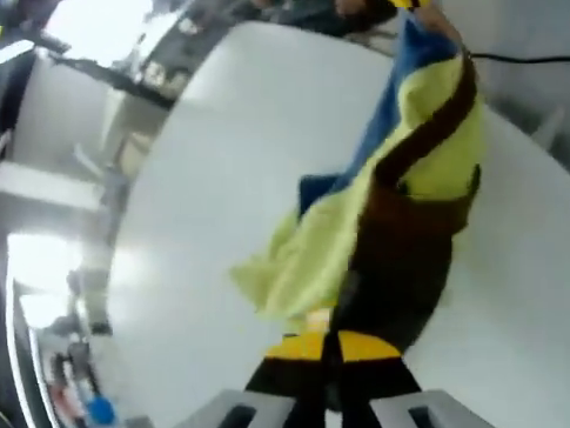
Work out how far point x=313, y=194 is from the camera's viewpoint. 22 cm
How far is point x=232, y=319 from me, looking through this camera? 33 cm
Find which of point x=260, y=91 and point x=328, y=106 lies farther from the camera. point x=260, y=91
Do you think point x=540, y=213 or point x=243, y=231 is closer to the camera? point x=540, y=213
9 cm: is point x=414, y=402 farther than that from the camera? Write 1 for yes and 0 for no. 0
